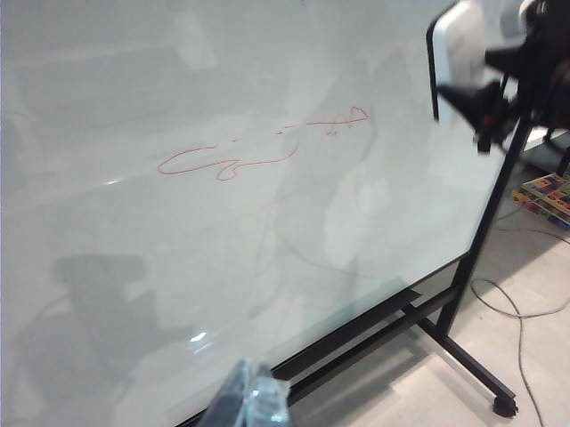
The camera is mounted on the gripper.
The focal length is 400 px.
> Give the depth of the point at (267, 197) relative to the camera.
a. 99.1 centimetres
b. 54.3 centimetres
b
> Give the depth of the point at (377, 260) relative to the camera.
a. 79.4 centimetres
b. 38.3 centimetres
a
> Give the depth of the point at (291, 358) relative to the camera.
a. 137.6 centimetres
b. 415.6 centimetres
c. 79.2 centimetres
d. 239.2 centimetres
c
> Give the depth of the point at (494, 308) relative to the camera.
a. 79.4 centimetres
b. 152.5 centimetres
b
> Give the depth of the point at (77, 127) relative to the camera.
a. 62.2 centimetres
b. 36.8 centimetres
b
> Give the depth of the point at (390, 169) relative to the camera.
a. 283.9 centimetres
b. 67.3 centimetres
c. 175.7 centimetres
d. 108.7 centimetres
b
